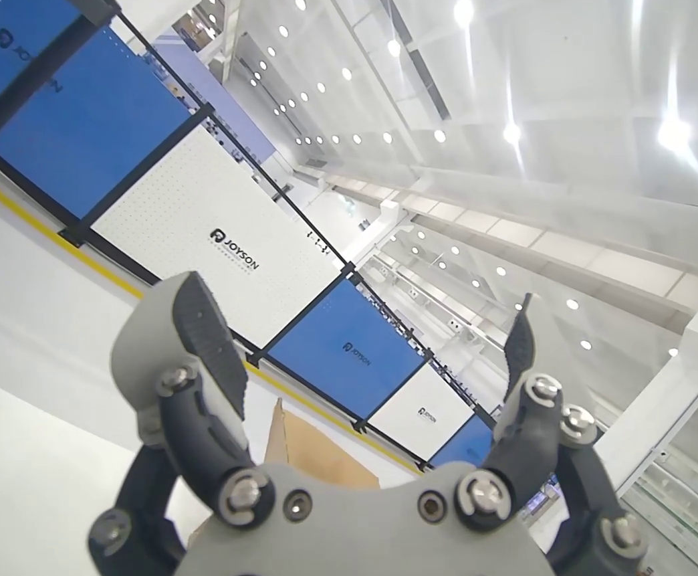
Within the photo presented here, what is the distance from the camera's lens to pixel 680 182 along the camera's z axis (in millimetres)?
6080

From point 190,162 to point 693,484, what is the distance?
12.151 metres

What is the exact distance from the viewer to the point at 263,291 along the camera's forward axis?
2.632 meters

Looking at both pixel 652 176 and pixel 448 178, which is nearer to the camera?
pixel 652 176

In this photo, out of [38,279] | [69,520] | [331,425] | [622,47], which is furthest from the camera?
[622,47]

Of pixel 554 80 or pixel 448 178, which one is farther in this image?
pixel 448 178

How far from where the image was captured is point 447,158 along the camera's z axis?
424.06 inches

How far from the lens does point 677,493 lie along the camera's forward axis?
693.4 cm

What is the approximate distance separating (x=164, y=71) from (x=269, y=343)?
2.080 meters

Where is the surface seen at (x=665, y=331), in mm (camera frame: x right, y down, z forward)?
(7752, 1089, 7090)

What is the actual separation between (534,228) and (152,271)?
10.346 meters

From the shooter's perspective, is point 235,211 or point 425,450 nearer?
point 235,211

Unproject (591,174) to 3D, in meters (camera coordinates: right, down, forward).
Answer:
(6.107, -2.856, 7.511)

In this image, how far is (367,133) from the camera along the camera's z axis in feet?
41.567

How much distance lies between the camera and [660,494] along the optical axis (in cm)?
712.9

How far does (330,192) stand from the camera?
13.757 meters

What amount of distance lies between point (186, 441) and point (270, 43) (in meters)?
16.498

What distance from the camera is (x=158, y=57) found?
182.3cm

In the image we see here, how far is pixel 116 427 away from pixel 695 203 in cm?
1008.5

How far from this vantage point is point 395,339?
10.868 ft

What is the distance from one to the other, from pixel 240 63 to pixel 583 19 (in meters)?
12.504

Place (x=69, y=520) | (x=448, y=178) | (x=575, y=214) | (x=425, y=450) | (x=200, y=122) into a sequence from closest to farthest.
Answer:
(x=69, y=520) → (x=200, y=122) → (x=425, y=450) → (x=575, y=214) → (x=448, y=178)

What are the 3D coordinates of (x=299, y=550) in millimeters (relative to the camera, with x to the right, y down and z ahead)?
(-14, 74, 89)
